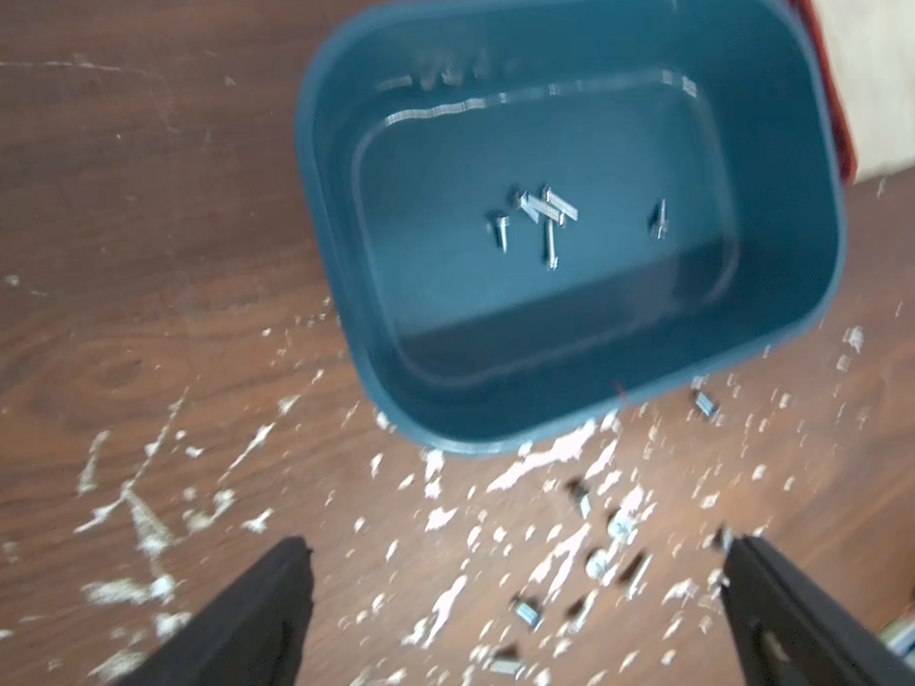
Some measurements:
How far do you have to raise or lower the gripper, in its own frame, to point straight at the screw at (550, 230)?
up 0.4in
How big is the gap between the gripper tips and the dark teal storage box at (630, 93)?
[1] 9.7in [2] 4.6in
[1] 9.7in
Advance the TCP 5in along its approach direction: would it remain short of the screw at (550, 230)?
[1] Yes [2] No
[1] Yes
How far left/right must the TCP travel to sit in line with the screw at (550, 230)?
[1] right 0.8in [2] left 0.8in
[1] right 0.8in
